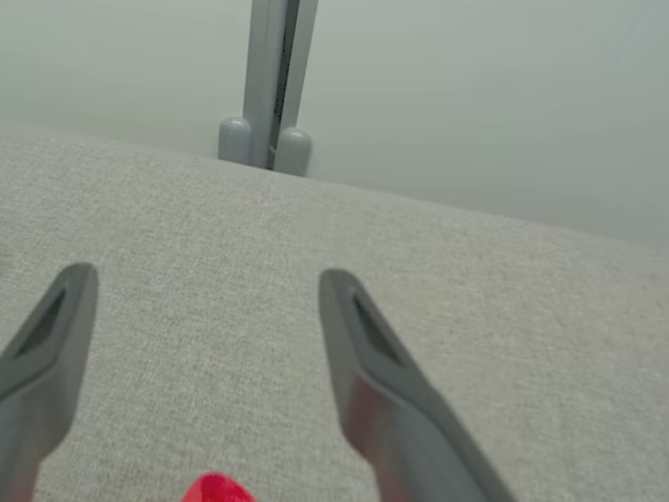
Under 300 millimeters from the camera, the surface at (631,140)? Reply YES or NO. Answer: NO.
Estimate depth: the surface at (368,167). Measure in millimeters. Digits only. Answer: 677
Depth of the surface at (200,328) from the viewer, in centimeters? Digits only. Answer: 25.7
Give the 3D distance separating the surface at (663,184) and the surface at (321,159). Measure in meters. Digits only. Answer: 0.349
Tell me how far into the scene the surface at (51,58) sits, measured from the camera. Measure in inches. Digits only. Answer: 24.5
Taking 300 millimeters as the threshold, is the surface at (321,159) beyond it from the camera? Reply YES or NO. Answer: YES.
